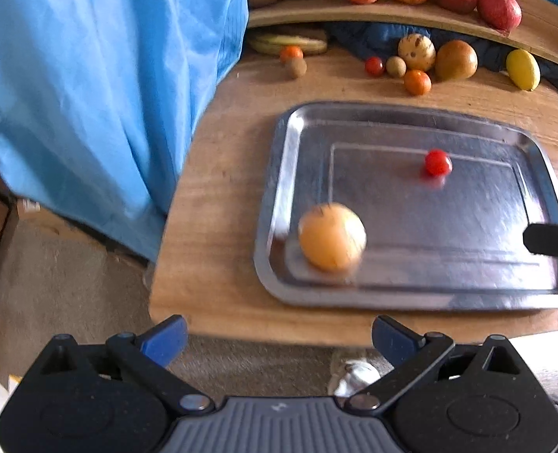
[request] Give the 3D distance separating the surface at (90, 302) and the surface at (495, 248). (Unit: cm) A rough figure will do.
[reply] 140
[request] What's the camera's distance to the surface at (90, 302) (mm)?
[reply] 1080
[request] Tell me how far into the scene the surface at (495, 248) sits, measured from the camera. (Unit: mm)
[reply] 199
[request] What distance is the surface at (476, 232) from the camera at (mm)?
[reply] 209
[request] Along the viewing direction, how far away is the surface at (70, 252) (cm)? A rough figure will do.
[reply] 122
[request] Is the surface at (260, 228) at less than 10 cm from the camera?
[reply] no
